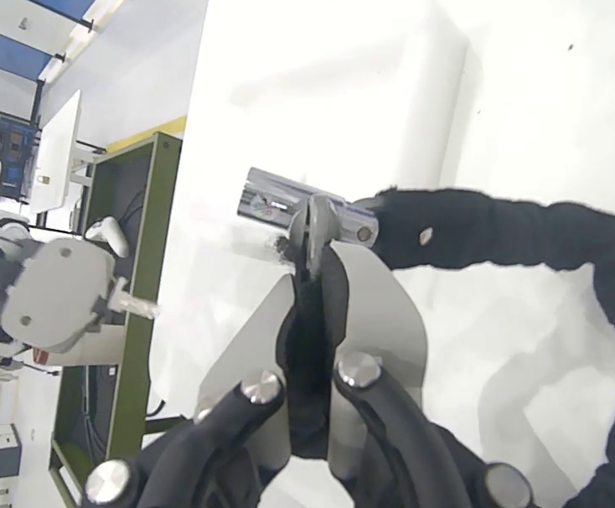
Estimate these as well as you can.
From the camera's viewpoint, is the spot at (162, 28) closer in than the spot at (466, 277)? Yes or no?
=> No
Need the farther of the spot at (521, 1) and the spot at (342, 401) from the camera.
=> The spot at (521, 1)
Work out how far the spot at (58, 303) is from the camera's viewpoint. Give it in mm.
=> 209 mm
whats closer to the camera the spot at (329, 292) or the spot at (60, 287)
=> The spot at (329, 292)
